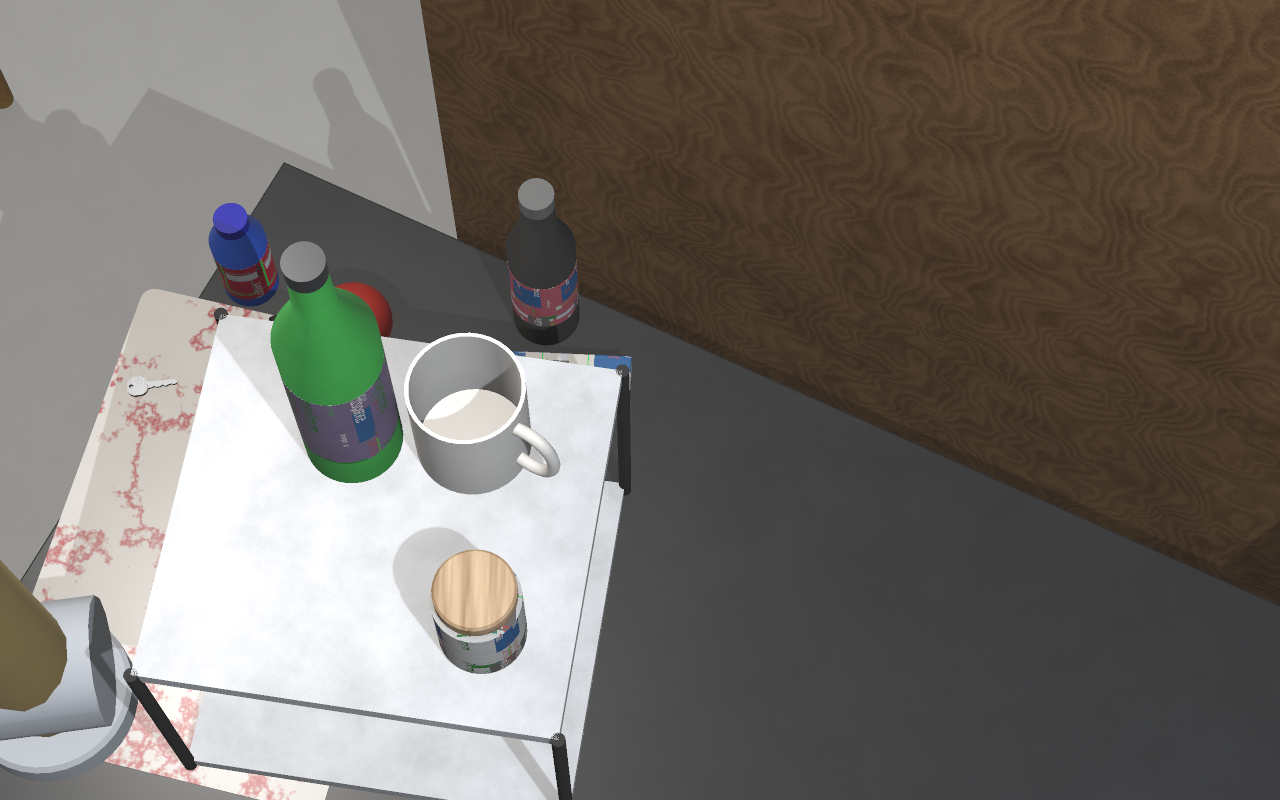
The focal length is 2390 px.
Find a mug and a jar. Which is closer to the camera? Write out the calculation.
Mug: at (470, 407), depth ~ 185.3 cm
Jar: at (478, 611), depth ~ 168.4 cm
Depths: 168.4 < 185.3
Answer: jar
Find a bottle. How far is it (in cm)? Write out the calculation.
Pixel: (243, 256)
Opposite edges: (216, 263), (268, 245)
Span in the image = sqrt((268 - 216)**2 + (263 - 245)**2) = 55 px
Real span ~ 4.8 cm
Distance from the camera = focal length * real span / span in the image = 2390 * 4.8 / 55 = 208.6 cm
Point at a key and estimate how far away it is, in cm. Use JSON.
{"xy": [145, 385], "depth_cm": 214.1}
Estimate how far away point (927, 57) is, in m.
2.090
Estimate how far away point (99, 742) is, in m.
1.978
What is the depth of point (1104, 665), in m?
2.041
